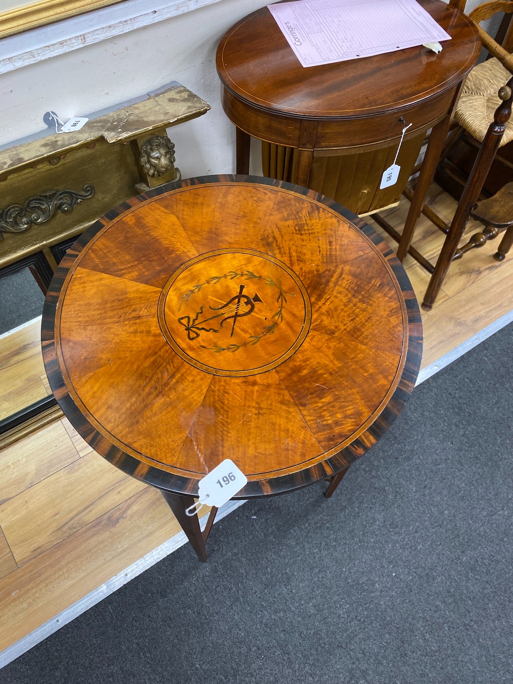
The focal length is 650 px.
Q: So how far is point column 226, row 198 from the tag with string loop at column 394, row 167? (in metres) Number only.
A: 0.329
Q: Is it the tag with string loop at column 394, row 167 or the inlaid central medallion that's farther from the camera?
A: tag with string loop
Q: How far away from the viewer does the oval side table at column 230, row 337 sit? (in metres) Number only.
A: 0.901
